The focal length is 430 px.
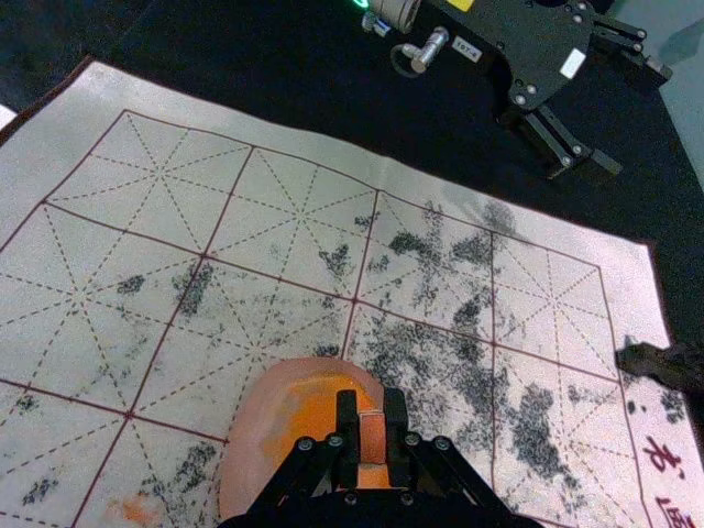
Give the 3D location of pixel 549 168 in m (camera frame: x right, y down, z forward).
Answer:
(0.116, -0.055, 0.249)

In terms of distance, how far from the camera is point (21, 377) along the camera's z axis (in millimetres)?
210

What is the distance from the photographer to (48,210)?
259 mm

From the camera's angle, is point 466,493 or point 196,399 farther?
point 196,399

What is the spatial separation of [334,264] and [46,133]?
212mm

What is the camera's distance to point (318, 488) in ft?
0.41

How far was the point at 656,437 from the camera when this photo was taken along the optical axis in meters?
0.28

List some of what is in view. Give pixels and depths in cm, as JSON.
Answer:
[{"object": "block", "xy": [373, 437], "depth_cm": 15.1}]

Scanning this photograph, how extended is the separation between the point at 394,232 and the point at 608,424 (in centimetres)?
19.1

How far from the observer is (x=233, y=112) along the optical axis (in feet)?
1.12

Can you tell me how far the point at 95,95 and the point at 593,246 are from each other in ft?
1.36

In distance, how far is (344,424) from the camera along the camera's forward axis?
148 mm

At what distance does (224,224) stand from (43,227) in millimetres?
103

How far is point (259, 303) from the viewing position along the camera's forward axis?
0.862 feet

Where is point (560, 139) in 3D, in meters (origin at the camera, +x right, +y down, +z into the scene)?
(0.118, -0.070, 0.240)

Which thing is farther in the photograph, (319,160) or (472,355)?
(319,160)

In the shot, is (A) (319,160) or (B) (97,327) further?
(A) (319,160)

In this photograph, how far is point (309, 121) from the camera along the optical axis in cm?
35.8
